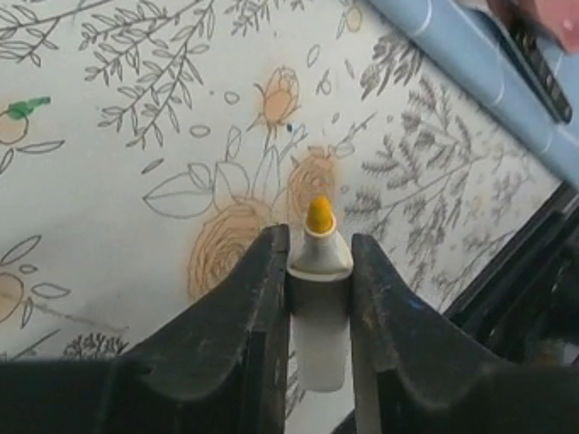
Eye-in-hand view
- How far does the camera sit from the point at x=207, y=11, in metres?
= 0.191
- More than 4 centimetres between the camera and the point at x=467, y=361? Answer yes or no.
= yes
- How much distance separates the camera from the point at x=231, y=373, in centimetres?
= 7.2
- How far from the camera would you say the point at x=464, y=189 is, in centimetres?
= 33.7
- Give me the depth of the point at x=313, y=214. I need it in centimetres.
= 12.7
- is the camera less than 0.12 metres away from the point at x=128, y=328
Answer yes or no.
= no
